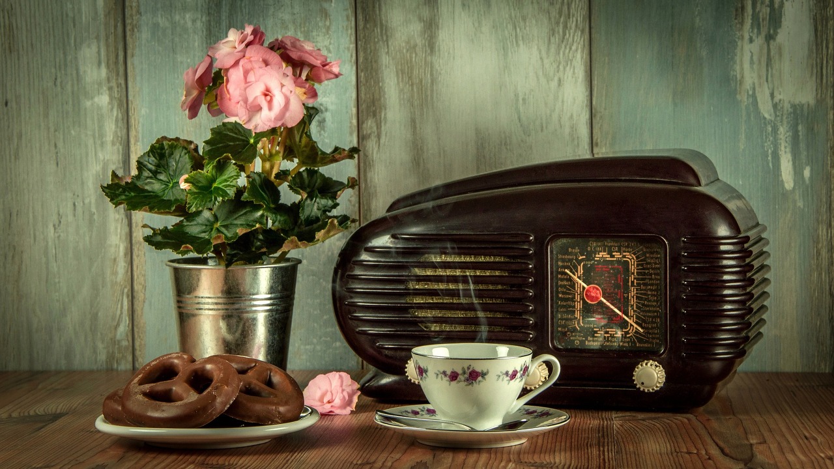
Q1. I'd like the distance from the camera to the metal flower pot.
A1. 1039 millimeters.

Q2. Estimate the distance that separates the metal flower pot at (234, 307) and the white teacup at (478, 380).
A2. 261 millimeters.

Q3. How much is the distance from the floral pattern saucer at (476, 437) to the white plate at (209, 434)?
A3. 182 millimeters.

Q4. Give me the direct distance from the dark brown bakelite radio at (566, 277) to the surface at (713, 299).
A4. 114 millimeters.

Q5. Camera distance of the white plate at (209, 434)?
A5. 859 millimeters.

